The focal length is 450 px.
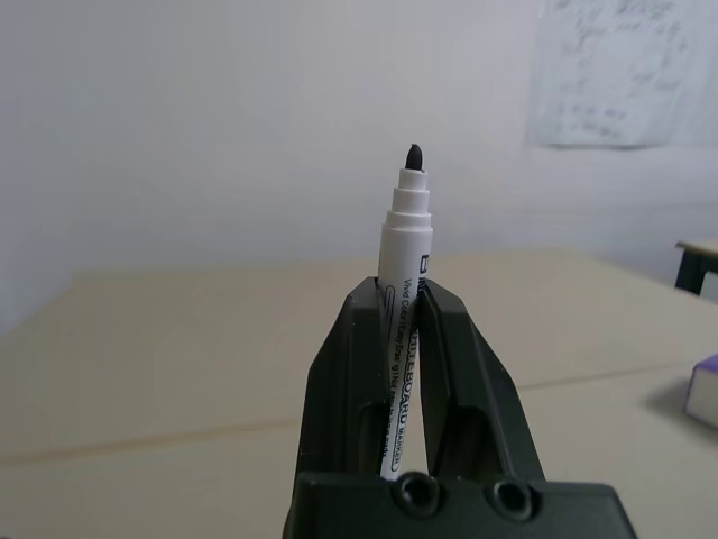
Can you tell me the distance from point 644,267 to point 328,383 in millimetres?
1510

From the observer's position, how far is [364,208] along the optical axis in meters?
1.02

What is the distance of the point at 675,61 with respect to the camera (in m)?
1.12

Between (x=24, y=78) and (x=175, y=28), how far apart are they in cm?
28.1

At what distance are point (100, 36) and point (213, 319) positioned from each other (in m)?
0.58

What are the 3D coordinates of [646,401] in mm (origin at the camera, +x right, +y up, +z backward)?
(302, -135, -455)

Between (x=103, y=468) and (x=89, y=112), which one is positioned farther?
(x=89, y=112)

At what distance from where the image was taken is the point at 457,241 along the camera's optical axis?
1.11 m

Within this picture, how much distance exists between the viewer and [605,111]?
3.661 ft

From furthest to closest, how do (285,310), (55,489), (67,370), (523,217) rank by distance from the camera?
(523,217), (285,310), (67,370), (55,489)

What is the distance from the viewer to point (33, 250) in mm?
886

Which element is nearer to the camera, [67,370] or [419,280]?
[419,280]

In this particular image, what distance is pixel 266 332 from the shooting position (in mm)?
597

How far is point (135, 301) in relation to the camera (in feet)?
2.32

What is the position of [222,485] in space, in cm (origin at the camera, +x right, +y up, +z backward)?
(-11.0, -17.3, -35.4)

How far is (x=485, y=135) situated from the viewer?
104.6 centimetres

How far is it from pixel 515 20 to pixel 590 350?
789 millimetres

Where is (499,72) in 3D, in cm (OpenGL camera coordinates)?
(32.6, 46.1, -100.6)

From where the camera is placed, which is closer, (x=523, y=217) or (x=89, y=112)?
(x=89, y=112)

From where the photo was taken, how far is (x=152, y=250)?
93.3 centimetres

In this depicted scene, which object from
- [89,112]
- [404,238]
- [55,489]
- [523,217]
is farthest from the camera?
[523,217]

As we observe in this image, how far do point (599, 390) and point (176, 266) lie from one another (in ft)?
2.71

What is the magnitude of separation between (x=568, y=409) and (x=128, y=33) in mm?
930
